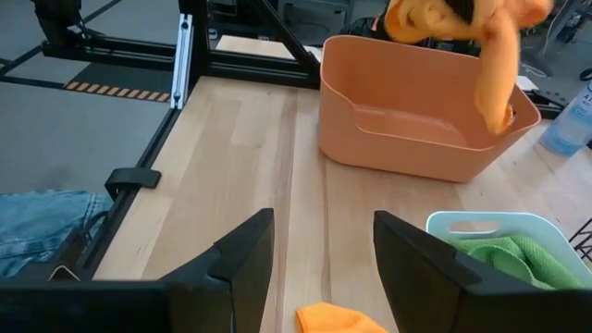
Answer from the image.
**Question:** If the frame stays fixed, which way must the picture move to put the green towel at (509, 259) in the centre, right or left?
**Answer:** Left.

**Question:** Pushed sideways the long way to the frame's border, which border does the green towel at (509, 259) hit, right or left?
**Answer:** Left.

